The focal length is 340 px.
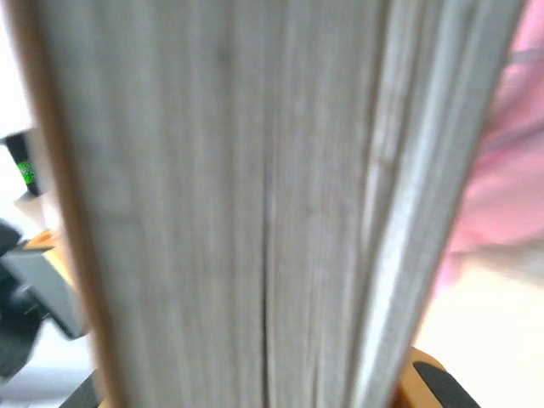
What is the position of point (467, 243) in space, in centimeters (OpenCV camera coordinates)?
(16.7, 3.5, 28.1)

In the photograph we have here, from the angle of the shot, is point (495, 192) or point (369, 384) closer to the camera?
point (369, 384)

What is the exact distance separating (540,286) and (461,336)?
69mm

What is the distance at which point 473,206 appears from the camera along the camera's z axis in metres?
0.284

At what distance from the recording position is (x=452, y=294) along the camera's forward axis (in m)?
0.281

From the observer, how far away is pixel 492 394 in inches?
9.24

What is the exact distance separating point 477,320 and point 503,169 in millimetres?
122

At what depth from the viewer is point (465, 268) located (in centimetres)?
27.7

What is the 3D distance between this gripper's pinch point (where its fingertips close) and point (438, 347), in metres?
0.248

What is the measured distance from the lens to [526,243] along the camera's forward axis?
24.3 centimetres

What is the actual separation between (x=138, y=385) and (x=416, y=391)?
46 millimetres

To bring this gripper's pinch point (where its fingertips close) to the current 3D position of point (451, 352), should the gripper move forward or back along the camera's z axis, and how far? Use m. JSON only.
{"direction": "forward", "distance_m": 0.173}

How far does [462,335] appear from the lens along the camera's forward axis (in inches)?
10.38

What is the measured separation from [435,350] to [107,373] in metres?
0.295

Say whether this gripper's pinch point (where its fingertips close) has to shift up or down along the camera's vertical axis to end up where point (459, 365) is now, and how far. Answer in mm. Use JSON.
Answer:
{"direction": "down", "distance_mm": 94}

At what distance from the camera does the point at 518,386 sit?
0.733ft

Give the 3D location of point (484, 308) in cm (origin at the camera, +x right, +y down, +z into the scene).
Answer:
(16.5, 8.2, 25.5)

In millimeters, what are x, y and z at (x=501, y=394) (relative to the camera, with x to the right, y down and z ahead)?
(160, 134, 230)

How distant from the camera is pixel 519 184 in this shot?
10.10 inches

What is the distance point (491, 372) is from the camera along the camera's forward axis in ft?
0.785

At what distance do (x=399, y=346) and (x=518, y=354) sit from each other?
0.237 meters

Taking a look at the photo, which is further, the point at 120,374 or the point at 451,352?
the point at 451,352

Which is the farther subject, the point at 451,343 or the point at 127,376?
the point at 451,343

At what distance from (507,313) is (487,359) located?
0.122 feet

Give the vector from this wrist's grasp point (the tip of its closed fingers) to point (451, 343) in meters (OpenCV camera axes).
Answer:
(0.147, 0.081, 0.175)
